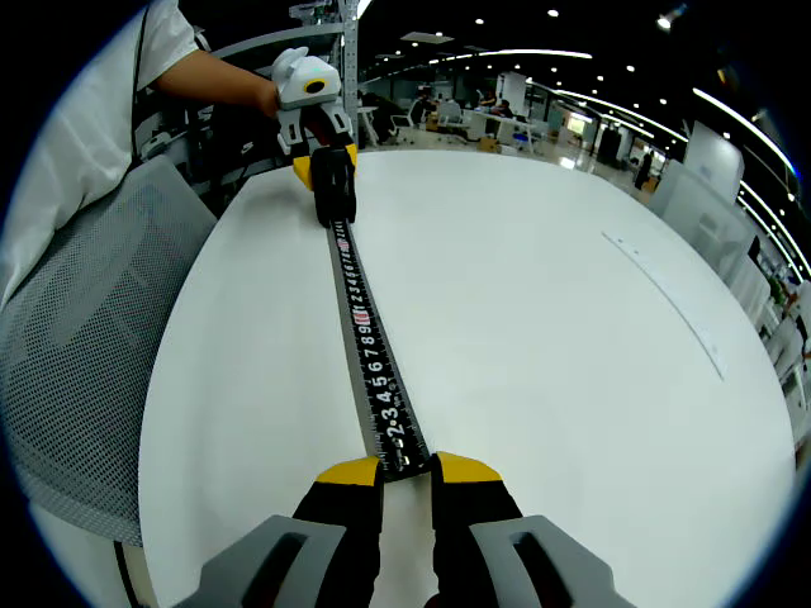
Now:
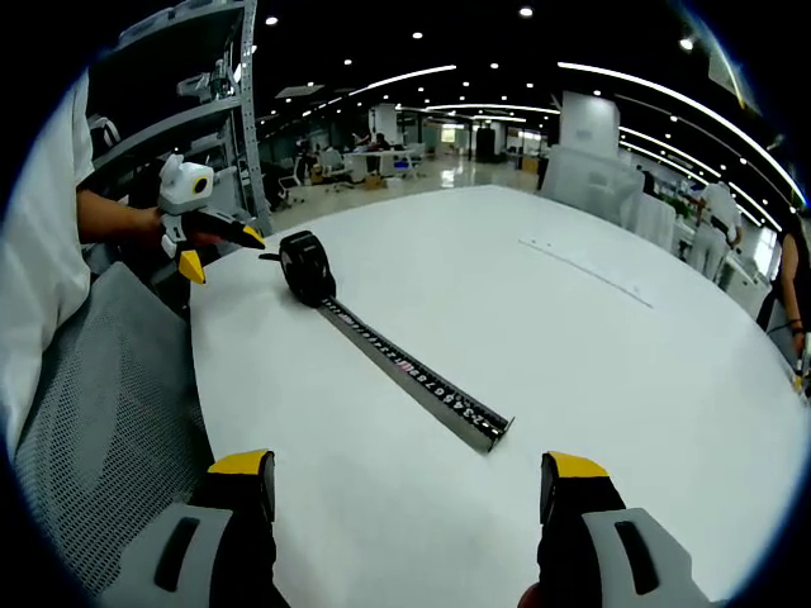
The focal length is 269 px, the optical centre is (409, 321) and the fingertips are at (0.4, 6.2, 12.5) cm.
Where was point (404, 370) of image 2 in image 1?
[355, 322]
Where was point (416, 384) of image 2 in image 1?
[357, 345]
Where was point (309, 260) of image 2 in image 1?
[331, 172]
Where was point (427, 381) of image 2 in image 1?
[370, 347]
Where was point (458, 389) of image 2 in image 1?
[398, 374]
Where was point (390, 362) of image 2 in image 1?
[348, 308]
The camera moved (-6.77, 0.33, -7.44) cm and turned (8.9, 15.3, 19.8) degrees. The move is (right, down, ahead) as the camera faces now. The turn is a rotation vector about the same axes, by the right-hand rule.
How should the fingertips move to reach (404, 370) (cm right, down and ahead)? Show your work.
In image 1: (355, 322)
Lens distortion: small
With the camera's turn undone = (355, 322) rotated by (-8.9, -15.3, -19.8) degrees = (285, 400)
Parallax in x = 285 - 404 = -119 px
Pixels from centre = 285 - 409 = -124 px
Depth = (focal length * move right - pixels from centre * move ahead) / parallax = (269 * (-6.77) - (-124) * (-7.44)) / (-119) = (-1821.13 - 922.56) / (-119) = -2743.69 / (-119) = 23.1 cm
Right of the camera = (x - centre x) * depth / focal length = (404 - 409) * 23.1 / 269 = -0.4 cm
Down from the camera = (y - centre y) * depth / focal length = (370 - 321) * 23.1 / 269 = 4.2 cm
From the fingertips = (right, down, depth) - fingertips = (-0.4, 4.2, 23.1) - (0.4, 6.2, 12.5) = (-0.8, -2.0, 10.6) cm
Between the fingers? no
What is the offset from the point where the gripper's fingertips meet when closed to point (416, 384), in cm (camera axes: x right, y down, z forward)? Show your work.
In image 1: (357, 345)
Lens distortion: small
With the camera's turn undone = (357, 345) rotated by (-8.9, -15.3, -19.8) degrees = (296, 423)
Parallax in x = 296 - 416 = -120 px
Pixels from centre = 296 - 409 = -113 px
Depth = (focal length * move right - pixels from centre * move ahead) / parallax = (269 * (-6.77) - (-113) * (-7.44)) / (-120) = (-1821.13 - 840.72) / (-120) = -2661.85 / (-120) = 22.2 cm
Right of the camera = (x - centre x) * depth / focal length = (416 - 409) * 22.2 / 269 = 0.6 cm
Down from the camera = (y - centre y) * depth / focal length = (384 - 321) * 22.2 / 269 = 5.2 cm
From the fingertips = (right, down, depth) - fingertips = (0.6, 5.2, 22.2) - (0.4, 6.2, 12.5) = (0.2, -1.0, 9.7) cm
Between the fingers? no
